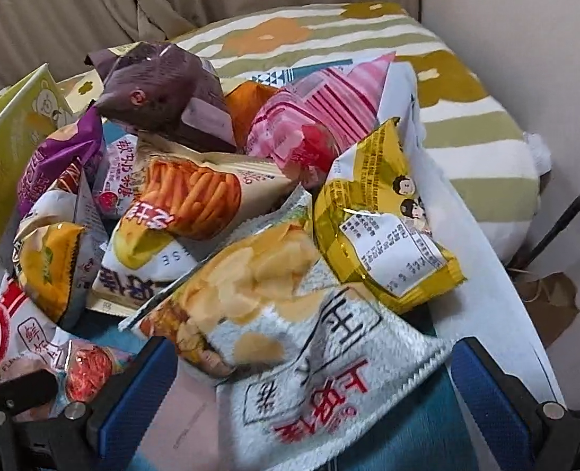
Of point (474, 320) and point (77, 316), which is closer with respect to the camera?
point (474, 320)

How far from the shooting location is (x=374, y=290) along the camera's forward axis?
0.138 metres

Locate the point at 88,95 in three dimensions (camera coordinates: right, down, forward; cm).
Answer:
(-72.1, -50.2, 91.7)

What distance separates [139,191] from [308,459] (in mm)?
162

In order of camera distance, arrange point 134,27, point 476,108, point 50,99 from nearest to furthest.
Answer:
1. point 50,99
2. point 476,108
3. point 134,27

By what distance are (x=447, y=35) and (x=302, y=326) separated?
1.203m

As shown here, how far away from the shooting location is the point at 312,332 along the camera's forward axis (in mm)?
116

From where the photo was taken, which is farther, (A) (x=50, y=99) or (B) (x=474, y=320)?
(A) (x=50, y=99)

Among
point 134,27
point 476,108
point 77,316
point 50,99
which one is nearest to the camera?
point 77,316

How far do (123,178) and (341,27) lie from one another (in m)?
0.878

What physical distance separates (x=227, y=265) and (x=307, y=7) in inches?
47.62

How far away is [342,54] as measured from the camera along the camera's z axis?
72.1cm

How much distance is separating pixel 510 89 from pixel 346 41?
1.512 ft

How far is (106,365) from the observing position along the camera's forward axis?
16.8cm

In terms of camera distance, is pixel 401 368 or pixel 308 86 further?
pixel 308 86

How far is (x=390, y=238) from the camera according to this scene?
0.136m

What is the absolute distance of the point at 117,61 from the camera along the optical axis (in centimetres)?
19.2

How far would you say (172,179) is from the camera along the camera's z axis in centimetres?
16.5

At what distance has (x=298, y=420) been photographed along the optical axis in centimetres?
11.5

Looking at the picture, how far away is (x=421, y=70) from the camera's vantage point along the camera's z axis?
61.1 centimetres

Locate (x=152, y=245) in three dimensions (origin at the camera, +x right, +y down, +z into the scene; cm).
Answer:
(-7.1, 0.5, 15.9)

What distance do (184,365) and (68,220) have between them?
149mm

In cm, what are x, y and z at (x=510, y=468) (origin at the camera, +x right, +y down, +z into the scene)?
(6.0, 6.4, 5.7)
